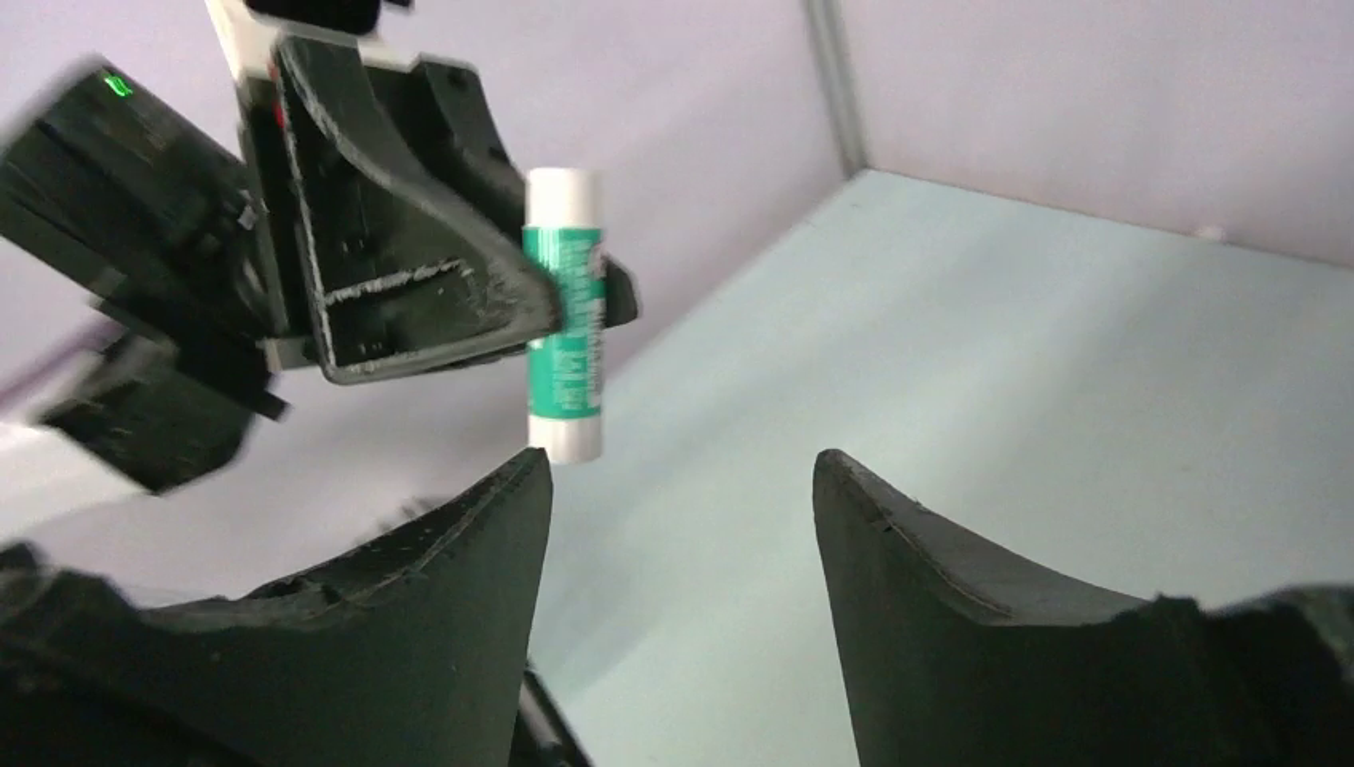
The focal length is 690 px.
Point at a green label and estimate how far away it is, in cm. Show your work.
Location: (561, 248)
Opposite edges: (563, 229), (568, 418)
Size in pixels = √((568 − 563)² + (418 − 229)²) = 189 px
Physical size ≈ 4.4 cm
Depth = focal length × physical size ÷ size in pixels = 690 × 4.4 ÷ 189 = 16.1 cm
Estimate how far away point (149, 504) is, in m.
0.638
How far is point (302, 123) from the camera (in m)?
0.188
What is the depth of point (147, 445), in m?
0.278
